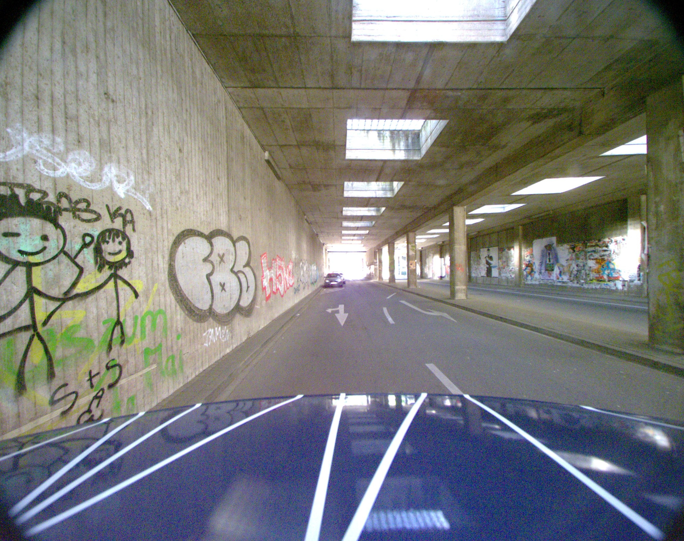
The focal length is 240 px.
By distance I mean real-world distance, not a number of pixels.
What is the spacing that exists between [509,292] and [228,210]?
58.0 feet

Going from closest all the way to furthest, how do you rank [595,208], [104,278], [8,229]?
[8,229]
[104,278]
[595,208]

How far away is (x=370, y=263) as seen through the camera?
131 ft

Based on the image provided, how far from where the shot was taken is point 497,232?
20.3m

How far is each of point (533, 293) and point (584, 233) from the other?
4.14m

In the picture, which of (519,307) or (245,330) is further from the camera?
(519,307)

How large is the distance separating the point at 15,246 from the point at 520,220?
22.0 m

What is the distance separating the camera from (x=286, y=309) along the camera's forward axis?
30.3 feet

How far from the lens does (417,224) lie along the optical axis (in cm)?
1546

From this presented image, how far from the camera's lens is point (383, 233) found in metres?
21.8

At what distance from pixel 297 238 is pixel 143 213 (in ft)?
30.9

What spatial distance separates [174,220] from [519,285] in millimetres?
21214

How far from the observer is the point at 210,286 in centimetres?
394

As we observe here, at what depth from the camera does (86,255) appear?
2008 mm

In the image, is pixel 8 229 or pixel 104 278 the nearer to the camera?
pixel 8 229

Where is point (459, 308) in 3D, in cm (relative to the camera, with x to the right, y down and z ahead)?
(433, 133, 898)

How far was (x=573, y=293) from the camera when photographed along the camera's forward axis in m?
13.7

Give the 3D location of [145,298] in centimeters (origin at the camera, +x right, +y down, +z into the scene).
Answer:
(-216, 27, 262)

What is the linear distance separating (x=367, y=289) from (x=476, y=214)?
922 centimetres

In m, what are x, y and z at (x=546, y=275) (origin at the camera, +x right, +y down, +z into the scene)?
(13.23, 0.14, 15.62)

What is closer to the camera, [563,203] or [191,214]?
[191,214]

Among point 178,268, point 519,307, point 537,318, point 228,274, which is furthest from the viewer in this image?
point 519,307

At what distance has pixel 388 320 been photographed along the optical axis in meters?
7.95
